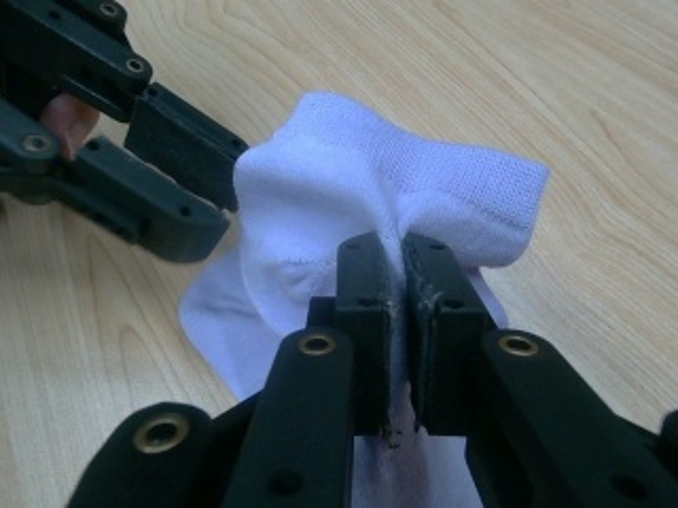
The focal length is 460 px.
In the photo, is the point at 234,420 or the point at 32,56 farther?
the point at 32,56

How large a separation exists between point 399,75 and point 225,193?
0.438 feet

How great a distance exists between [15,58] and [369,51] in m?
0.166

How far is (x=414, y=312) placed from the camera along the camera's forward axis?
0.272ft

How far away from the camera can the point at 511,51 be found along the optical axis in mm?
242

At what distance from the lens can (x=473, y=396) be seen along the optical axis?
0.073 metres

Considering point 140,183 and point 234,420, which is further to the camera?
point 140,183

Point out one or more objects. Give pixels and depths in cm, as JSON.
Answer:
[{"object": "sock", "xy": [363, 200], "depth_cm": 9.8}]

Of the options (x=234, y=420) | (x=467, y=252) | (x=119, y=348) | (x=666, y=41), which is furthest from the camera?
(x=666, y=41)

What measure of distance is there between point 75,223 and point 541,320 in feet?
0.644

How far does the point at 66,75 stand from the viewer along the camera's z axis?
14.5 centimetres

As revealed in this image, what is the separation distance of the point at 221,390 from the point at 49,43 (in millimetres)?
122

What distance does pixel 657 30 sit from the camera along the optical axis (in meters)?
0.243

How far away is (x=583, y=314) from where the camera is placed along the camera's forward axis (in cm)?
16.4

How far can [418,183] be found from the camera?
0.104m

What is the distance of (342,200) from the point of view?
0.098 meters

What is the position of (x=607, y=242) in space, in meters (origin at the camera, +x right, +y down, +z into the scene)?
(0.105, -0.005, 0.178)

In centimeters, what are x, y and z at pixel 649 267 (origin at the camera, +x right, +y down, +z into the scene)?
(11.7, 0.5, 17.1)
